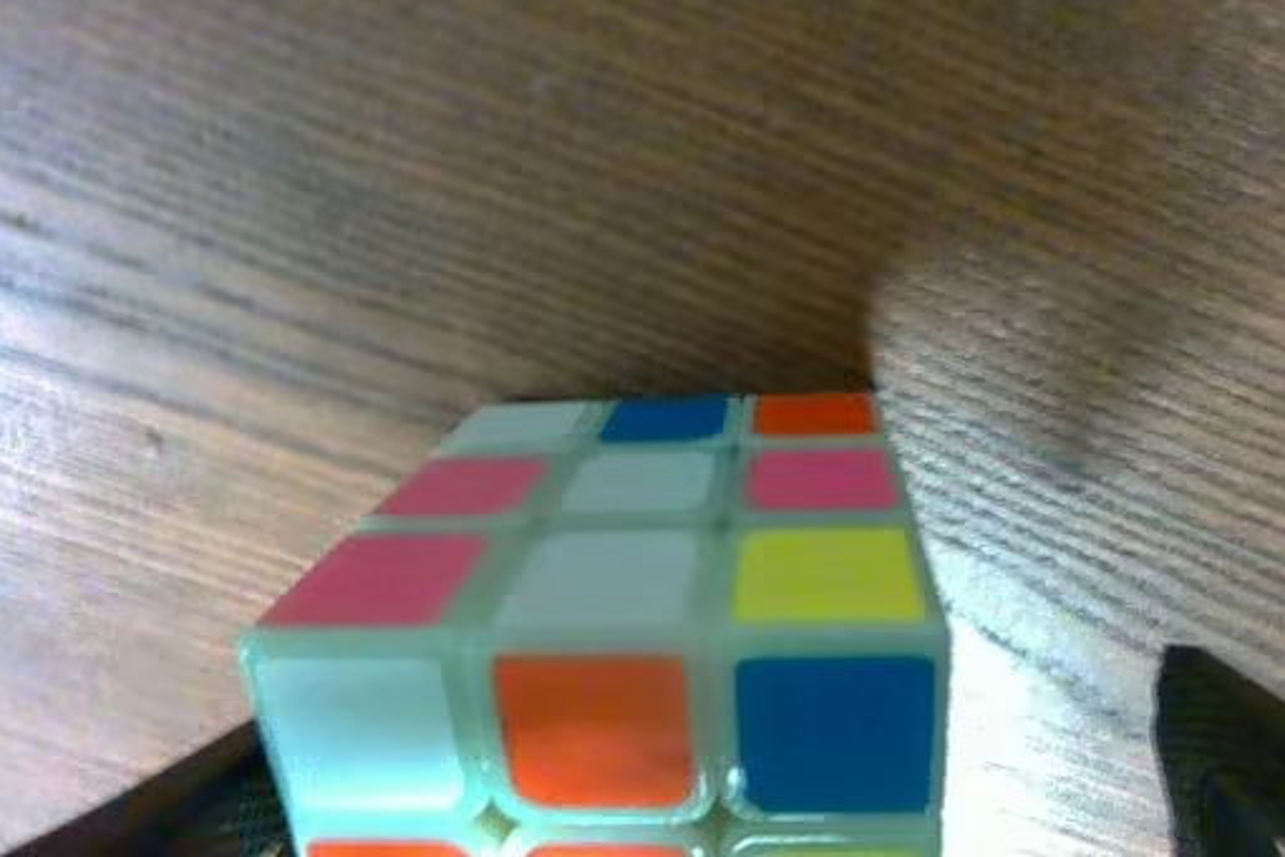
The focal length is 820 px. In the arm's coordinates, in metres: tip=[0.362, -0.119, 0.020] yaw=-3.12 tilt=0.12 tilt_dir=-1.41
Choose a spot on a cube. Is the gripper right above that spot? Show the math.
Cube: at (616, 633)
Where the gripper would land: (759, 570)
Gap right in the picture ~ -0.009 m
Gap up in the picture ~ 0.025 m, ignoring height (the point only appears below the landing spot because of the viewpoint)
Picture right, in the arm's axes = (cos(yaw), sin(yaw)) = (cos(-3.12), sin(-3.12)) = (-1.000, -0.022)
Picture up, in the arm's axes = (-sin(yaw), cos(yaw)) = (0.022, -1.000)
Move = gap right * picture right + gap up * picture up = -0.009 * (-1.000, -0.022) + 0.025 * (0.022, -1.000) = (0.010, -0.025) m
Goal = tip + move = (0.362, -0.119) + (0.010, -0.025) = (0.372, -0.144) m
Length of the move = sqrt(0.010**2 + (-0.025)**2) = 0.027 m
Lined up (within 0.02 m)? 0.027 >= 0.02, so no
